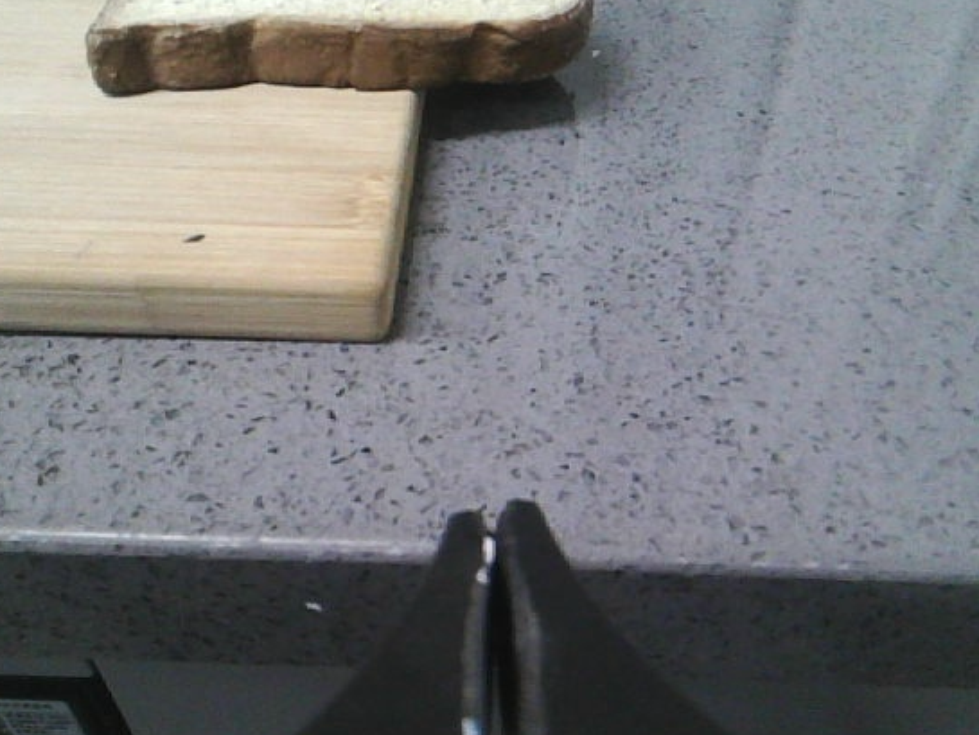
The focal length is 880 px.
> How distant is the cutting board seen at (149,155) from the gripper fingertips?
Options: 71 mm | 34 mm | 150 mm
150 mm
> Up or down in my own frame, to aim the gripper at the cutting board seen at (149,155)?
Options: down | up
up
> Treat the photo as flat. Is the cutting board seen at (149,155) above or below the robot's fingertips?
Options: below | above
above
